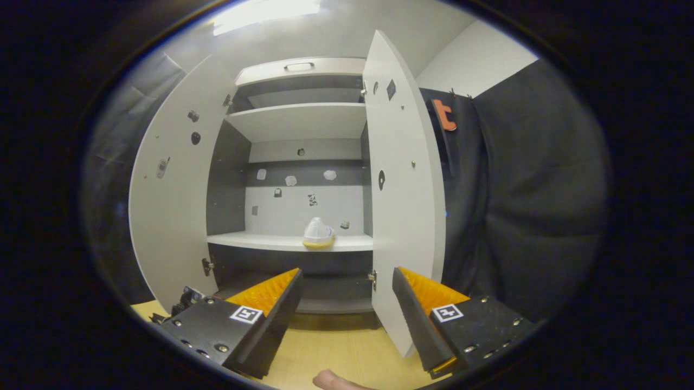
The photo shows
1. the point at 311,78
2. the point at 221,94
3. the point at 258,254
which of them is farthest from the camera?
the point at 258,254

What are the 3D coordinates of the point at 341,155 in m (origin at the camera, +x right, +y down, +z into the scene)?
(-0.024, -0.210, 0.709)

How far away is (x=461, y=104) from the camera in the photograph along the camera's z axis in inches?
33.06

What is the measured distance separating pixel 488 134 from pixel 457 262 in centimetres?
92.3

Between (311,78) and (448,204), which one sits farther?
(448,204)

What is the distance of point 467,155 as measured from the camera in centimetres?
80.5

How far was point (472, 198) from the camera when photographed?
2.538ft

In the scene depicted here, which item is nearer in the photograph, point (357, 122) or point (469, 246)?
point (357, 122)

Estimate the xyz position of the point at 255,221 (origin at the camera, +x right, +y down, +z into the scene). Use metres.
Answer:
(-0.382, 0.103, 0.643)

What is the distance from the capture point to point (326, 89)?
55.0 cm

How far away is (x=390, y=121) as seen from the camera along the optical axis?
0.872 feet

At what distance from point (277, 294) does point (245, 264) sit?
2.121 feet

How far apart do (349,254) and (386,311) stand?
0.401 meters

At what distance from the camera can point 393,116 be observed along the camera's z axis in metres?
0.248

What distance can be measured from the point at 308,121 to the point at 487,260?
1.240 meters

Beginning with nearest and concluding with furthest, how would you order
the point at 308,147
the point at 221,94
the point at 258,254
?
the point at 221,94 < the point at 258,254 < the point at 308,147

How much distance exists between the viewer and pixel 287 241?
430 millimetres

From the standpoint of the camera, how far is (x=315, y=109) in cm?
47.8

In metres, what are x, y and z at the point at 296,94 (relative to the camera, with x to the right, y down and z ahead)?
(-0.208, -0.486, 0.569)

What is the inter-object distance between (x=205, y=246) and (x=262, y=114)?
502 millimetres

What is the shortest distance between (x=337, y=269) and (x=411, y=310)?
0.614 meters

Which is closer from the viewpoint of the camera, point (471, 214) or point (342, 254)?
point (342, 254)

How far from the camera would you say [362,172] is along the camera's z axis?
0.693 m
